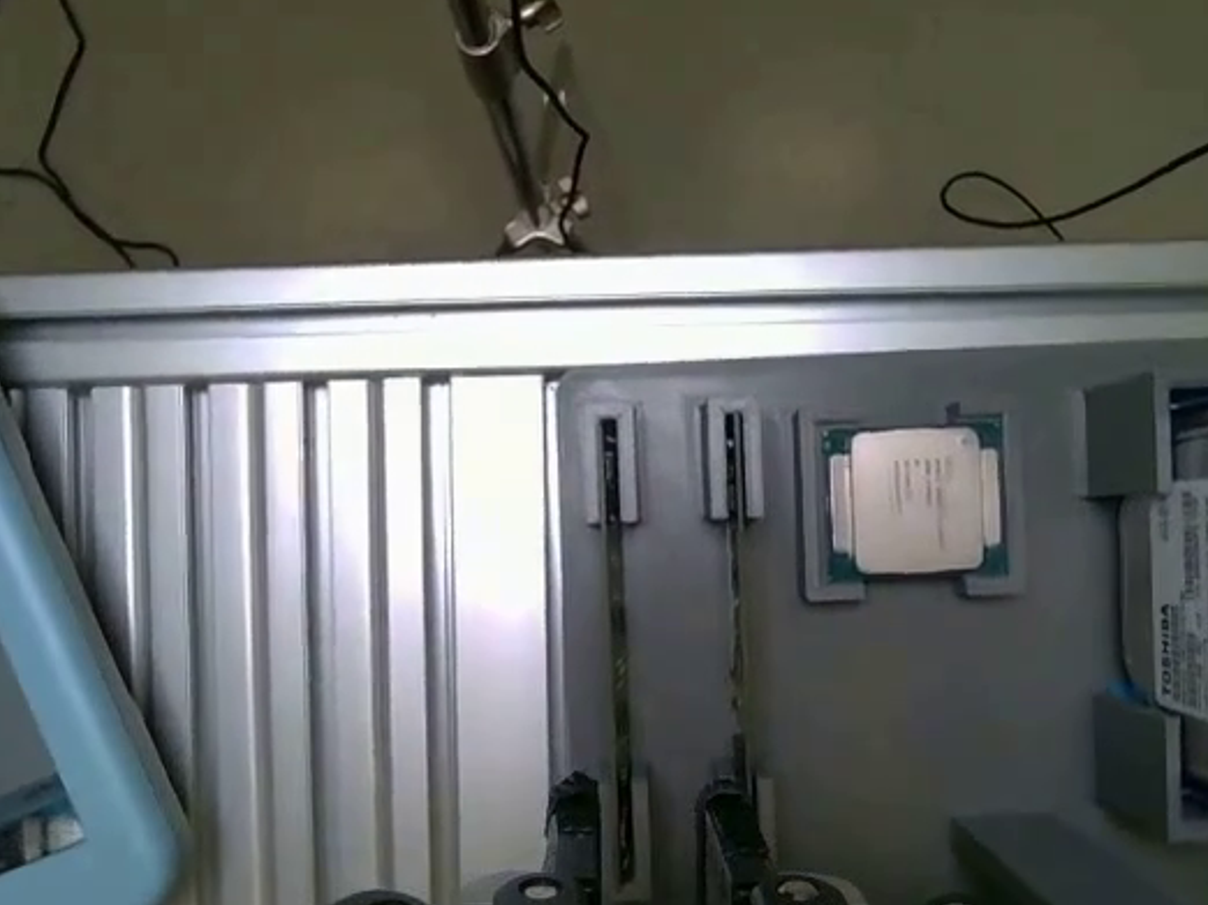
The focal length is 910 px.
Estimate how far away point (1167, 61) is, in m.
1.118
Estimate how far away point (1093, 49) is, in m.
1.122
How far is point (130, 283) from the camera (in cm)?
29.3
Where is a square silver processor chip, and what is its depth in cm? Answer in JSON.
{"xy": [915, 494], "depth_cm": 26.4}
